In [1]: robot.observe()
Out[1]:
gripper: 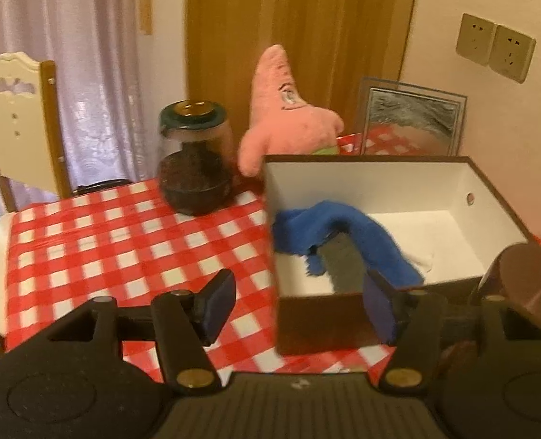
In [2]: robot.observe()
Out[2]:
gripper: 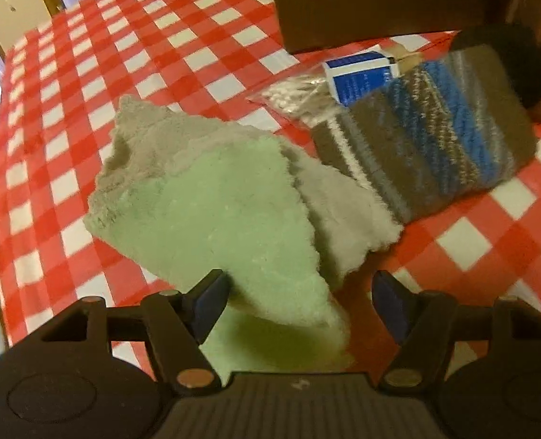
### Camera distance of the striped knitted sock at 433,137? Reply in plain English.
Roughly 196 millimeters.

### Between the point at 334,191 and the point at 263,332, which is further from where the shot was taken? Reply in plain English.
The point at 334,191.

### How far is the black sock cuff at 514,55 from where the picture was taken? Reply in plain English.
The depth is 176 millimeters.

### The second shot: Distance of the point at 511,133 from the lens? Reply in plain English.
Estimated at 187 millimeters.

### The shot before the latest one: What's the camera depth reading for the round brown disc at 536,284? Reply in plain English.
Somewhere near 226 millimeters.

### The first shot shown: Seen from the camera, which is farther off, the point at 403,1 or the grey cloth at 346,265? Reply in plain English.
It's the point at 403,1.

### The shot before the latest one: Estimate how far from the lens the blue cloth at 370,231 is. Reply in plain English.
The depth is 469 millimeters.

